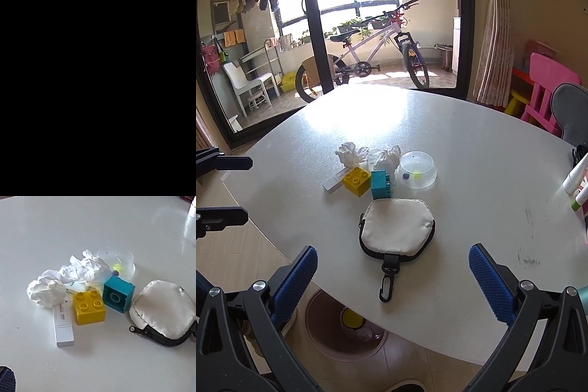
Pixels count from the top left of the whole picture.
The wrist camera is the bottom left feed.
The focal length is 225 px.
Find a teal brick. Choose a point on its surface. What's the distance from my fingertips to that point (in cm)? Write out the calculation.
Where the fingertips would meet: pixel (106, 367), depth: about 13.1 cm
Teal brick: pixel (119, 293), depth: about 25.1 cm
Ahead = object depth - fingertip depth = 25.1 - 13.1 = 12.0 cm
Right of the fingertips: about 1.4 cm
Down from the fingertips: about -5.1 cm
Distance = sqrt(ahead^2 + right^2 + down^2) = sqrt(12.0^2 + 1.4^2 + (-5.1)^2) = 13.1 cm
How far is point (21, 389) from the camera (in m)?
0.19
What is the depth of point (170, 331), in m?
0.24
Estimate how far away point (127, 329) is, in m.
0.25
